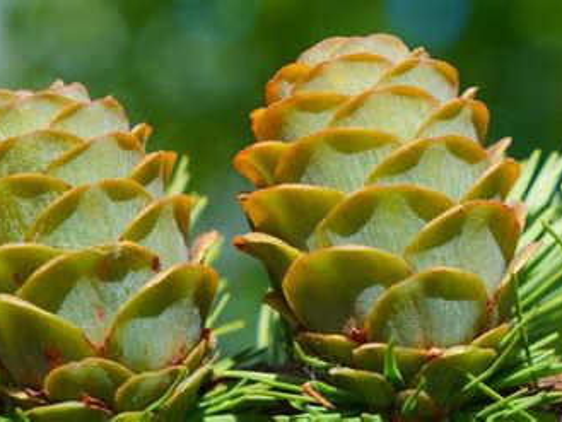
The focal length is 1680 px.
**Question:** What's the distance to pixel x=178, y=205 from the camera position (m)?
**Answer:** 0.141

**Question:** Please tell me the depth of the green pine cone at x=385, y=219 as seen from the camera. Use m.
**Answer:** 0.133

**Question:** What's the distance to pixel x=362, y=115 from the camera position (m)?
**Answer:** 0.136

